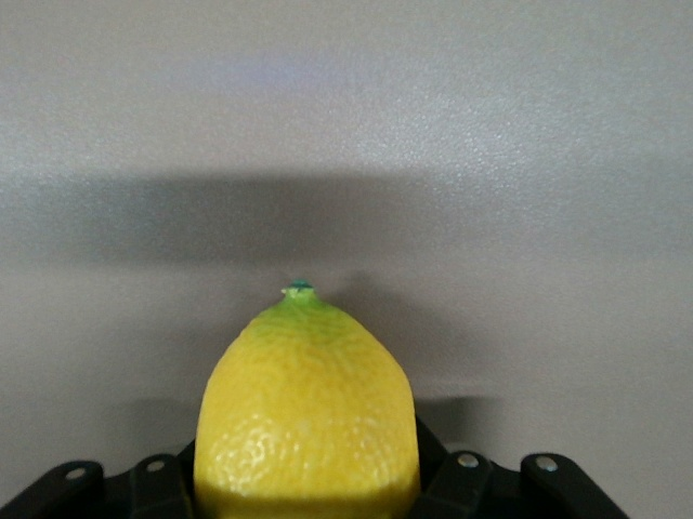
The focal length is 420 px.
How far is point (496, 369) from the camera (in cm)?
14.3
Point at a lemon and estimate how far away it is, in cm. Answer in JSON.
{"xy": [306, 426], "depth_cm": 9.1}
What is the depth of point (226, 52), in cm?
12.7
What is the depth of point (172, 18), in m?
0.126
